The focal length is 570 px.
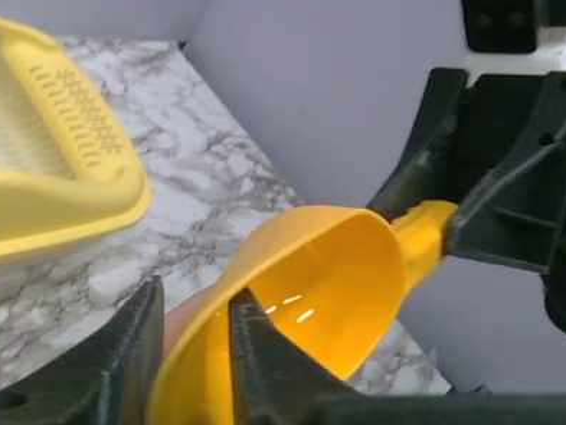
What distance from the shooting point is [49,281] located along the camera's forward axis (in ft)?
1.695

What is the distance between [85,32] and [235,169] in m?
0.303

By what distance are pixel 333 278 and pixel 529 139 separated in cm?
14.3

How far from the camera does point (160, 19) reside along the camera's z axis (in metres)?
0.909

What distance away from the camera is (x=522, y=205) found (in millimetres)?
278

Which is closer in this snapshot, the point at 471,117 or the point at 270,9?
the point at 471,117

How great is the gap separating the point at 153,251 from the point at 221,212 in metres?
0.144

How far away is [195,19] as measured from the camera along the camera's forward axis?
3.189ft

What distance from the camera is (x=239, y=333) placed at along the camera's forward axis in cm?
10.8

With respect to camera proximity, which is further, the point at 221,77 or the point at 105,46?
the point at 221,77

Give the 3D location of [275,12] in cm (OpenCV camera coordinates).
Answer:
(-1.3, -31.9, 90.9)

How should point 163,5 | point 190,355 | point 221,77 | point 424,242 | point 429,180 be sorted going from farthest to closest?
point 221,77 > point 163,5 > point 429,180 > point 424,242 > point 190,355

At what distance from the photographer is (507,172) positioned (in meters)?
0.270

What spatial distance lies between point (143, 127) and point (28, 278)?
31.7 cm

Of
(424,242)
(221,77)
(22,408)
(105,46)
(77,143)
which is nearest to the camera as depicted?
(22,408)

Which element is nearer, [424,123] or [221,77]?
[424,123]

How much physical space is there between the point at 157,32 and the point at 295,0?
9.21 inches

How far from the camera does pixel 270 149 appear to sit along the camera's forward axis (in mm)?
961

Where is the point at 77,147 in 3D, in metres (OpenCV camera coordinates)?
(-0.202, -0.064, 0.536)

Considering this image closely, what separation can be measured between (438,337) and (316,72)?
0.444 meters

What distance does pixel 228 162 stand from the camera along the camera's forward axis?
83.1 cm

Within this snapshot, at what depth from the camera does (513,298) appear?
80.1 centimetres

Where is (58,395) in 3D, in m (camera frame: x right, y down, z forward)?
(-0.031, 0.025, 0.074)
